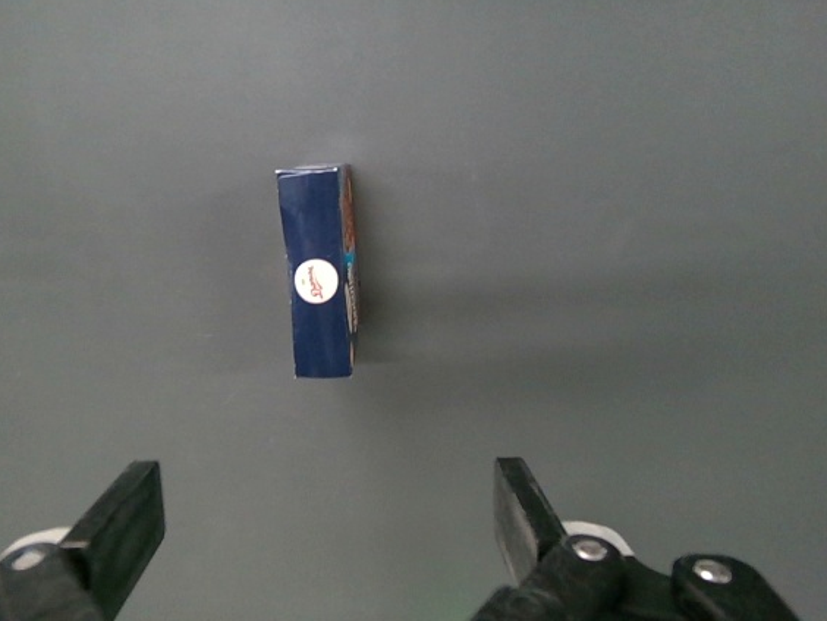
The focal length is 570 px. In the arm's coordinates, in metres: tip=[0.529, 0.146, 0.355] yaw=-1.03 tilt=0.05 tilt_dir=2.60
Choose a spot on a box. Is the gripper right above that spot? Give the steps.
Box: at (318, 294)
Spot straight below the gripper: (366, 259)
Error right in the picture: about -0.029 m
Error up in the picture: about -0.004 m
Picture right, in the arm's axes = (cos(yaw), sin(yaw)) = (cos(-1.03), sin(-1.03)) = (0.515, -0.857)
Picture up, in the arm's axes = (-sin(yaw), cos(yaw)) = (0.857, 0.515)
Move = error right * picture right + error up * picture up = -0.029 * (0.515, -0.857) + (-0.004) * (0.857, 0.515) = (-0.018, 0.023) m
Target = tip + move = (0.529, 0.146) + (-0.018, 0.023) = (0.511, 0.169) m
Length of the move = sqrt((-0.018)^2 + 0.023^2) = 0.029 m
Lined up (within 0.02 m)? 0.029 >= 0.02, so no
